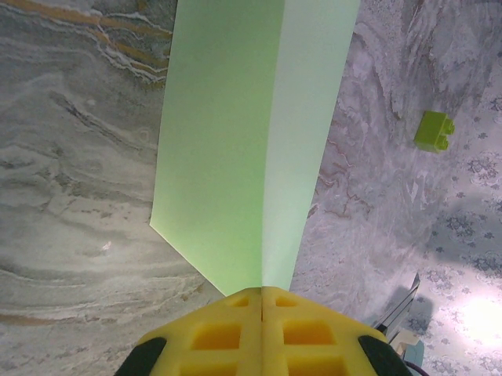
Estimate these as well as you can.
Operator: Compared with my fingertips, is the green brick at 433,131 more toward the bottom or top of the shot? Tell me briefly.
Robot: The green brick at 433,131 is nearer the top of the shot than the fingertips.
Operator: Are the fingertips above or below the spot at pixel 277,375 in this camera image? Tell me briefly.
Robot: The fingertips appear above the spot at pixel 277,375 in the camera image.
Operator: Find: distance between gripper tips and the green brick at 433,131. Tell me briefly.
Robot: The separation between the fingertips and the green brick at 433,131 measures 0.271 m.
